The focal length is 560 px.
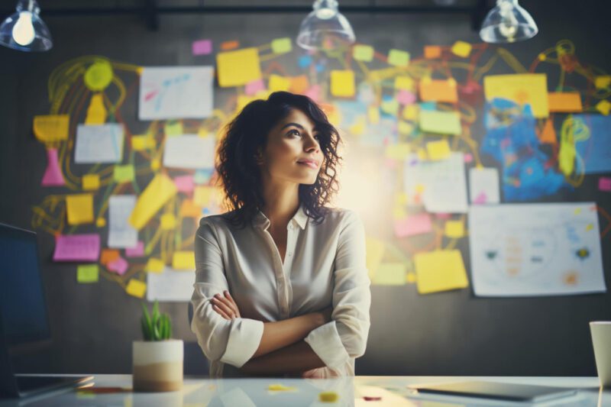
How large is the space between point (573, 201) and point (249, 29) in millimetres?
1879

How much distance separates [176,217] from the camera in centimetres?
286

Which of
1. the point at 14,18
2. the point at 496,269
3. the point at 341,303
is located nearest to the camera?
the point at 341,303

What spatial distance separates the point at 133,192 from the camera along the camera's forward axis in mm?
2879

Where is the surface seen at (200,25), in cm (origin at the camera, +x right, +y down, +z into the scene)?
(-56, -94, 298)

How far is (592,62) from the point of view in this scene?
292 centimetres

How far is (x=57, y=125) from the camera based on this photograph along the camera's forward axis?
294 centimetres

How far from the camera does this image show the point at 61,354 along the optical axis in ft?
9.23

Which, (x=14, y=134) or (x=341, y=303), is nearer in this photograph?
(x=341, y=303)

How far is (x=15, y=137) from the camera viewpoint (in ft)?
9.71

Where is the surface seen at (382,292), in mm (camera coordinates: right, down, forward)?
(379, 441, 2787)

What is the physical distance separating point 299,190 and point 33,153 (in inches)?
68.4

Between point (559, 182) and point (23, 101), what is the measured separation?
280 cm

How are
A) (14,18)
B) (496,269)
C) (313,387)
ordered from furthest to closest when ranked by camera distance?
(496,269) → (14,18) → (313,387)

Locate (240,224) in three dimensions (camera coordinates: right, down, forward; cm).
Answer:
(-21, 7, 179)

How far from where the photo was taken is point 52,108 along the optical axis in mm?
2951

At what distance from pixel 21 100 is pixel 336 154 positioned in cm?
192

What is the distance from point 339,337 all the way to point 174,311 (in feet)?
4.97

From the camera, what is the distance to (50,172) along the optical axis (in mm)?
2918

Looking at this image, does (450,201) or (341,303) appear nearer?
(341,303)

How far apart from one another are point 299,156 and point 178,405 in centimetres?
106

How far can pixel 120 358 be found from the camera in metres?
2.79
